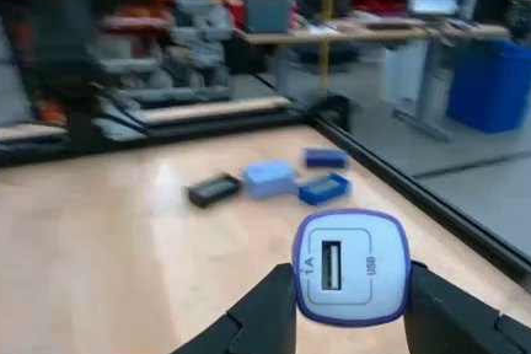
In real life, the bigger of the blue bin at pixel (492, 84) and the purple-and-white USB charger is the blue bin.
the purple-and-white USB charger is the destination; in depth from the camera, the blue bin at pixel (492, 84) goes closer
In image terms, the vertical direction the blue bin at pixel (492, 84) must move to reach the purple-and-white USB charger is down.
